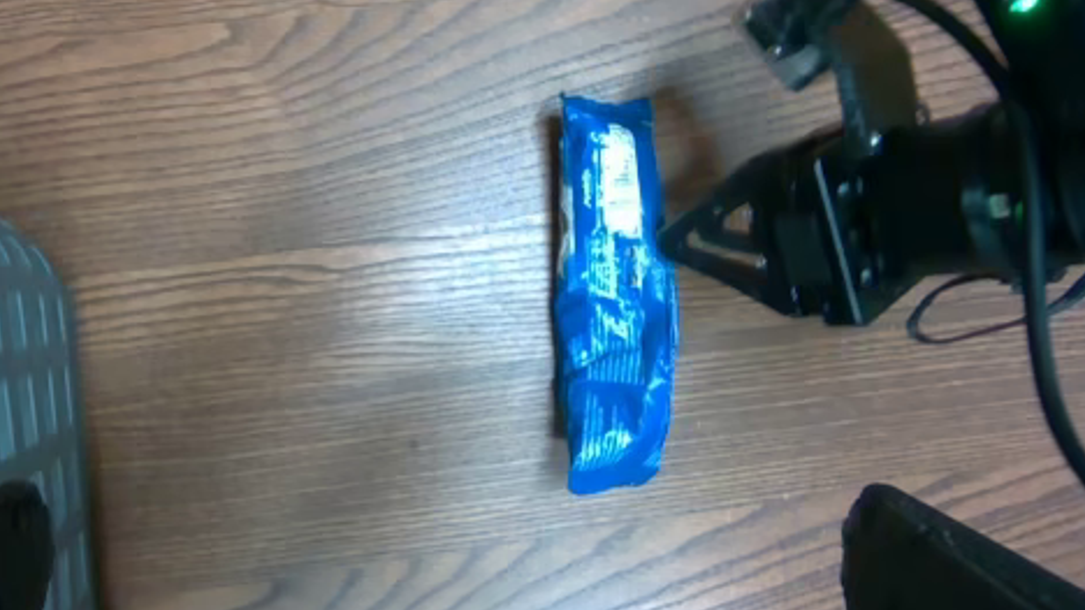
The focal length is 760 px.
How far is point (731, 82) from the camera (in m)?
0.41
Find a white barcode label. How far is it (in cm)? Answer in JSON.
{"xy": [622, 209], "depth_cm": 36.7}
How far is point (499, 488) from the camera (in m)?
0.39
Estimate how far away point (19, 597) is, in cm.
8.3
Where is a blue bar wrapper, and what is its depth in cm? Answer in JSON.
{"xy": [615, 302], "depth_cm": 36.2}
